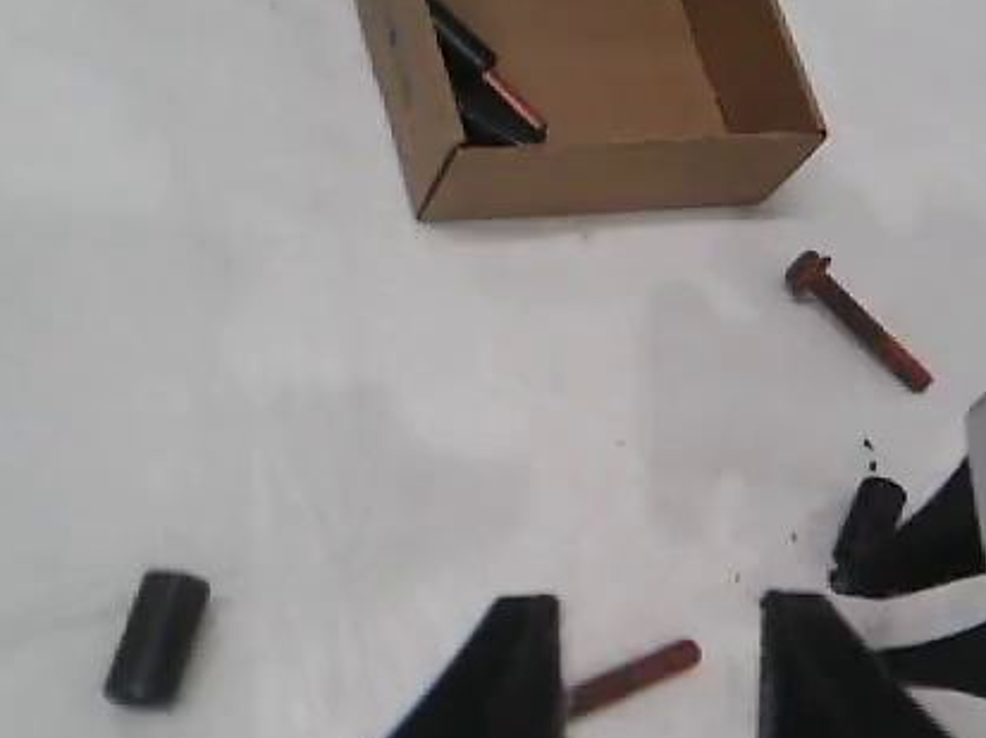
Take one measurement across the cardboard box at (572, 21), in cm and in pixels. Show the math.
True size ≈ 15.9 cm
Opposite edges: (363, 32), (783, 11)
Size in pixels = √((783 − 363)² + (32 − 11)²) = 421 px
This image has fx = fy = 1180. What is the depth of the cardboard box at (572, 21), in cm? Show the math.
Depth = focal length × true size ÷ size in pixels = 1180 × 15.9 ÷ 421 = 44.6 cm
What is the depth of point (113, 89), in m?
0.383
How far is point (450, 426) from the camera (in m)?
0.382
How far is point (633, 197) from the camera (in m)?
0.439
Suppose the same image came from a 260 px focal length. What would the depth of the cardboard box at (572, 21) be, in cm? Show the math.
Depth = focal length × true size ÷ size in pixels = 260 × 15.9 ÷ 421 = 9.8 cm
